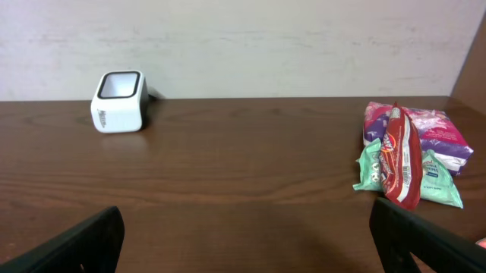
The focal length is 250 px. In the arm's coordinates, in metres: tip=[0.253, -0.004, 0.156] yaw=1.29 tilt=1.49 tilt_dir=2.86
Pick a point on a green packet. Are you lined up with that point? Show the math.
Green packet: at (439, 192)
Spot straight below the gripper: below the image
Error right in the image ~ 0.246 m
Error up in the image ~ 0.168 m
Image right, in the arm's axes = (cos(yaw), sin(yaw)) = (cos(1.29), sin(1.29)) = (0.277, 0.961)
Image up, in the arm's axes = (-sin(yaw), cos(yaw)) = (-0.961, 0.277)
Move = error right * image right + error up * image up = 0.246 * (0.277, 0.961) + 0.168 * (-0.961, 0.277) = (-0.093, 0.283) m
Target = tip + move = (0.253, -0.004) + (-0.093, 0.283) = (0.160, 0.279) m
Length of the move = sqrt((-0.093)**2 + 0.283**2) = 0.298 m
Lined up (within 0.02 m)? 0.298 >= 0.02, so no
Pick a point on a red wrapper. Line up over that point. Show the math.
Red wrapper: at (400, 152)
Spot straight below the gripper: below the image
Error right in the image ~ 0.198 m
Error up in the image ~ 0.193 m
Image right, in the arm's axes = (cos(yaw), sin(yaw)) = (cos(1.29), sin(1.29)) = (0.277, 0.961)
Image up, in the arm's axes = (-sin(yaw), cos(yaw)) = (-0.961, 0.277)
Move = error right * image right + error up * image up = 0.198 * (0.277, 0.961) + 0.193 * (-0.961, 0.277) = (-0.131, 0.244) m
Target = tip + move = (0.253, -0.004) + (-0.131, 0.244) = (0.122, 0.240) m
Length of the move = sqrt((-0.131)**2 + 0.244**2) = 0.277 m
Already lined up (within 0.02 m)? 0.277 >= 0.02, so no
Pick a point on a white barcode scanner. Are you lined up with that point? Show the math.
White barcode scanner: at (120, 98)
Spot straight below the gripper: below the image
Error right in the image ~ -0.222 m
Error up in the image ~ 0.354 m
Image right, in the arm's axes = (cos(yaw), sin(yaw)) = (cos(1.29), sin(1.29)) = (0.277, 0.961)
Image up, in the arm's axes = (-sin(yaw), cos(yaw)) = (-0.961, 0.277)
Move = error right * image right + error up * image up = -0.222 * (0.277, 0.961) + 0.354 * (-0.961, 0.277) = (-0.402, -0.115) m
Target = tip + move = (0.253, -0.004) + (-0.402, -0.115) = (-0.149, -0.119) m
Length of the move = sqrt((-0.402)**2 + (-0.115)**2) = 0.418 m
Lined up (within 0.02 m)? 0.418 >= 0.02, so no
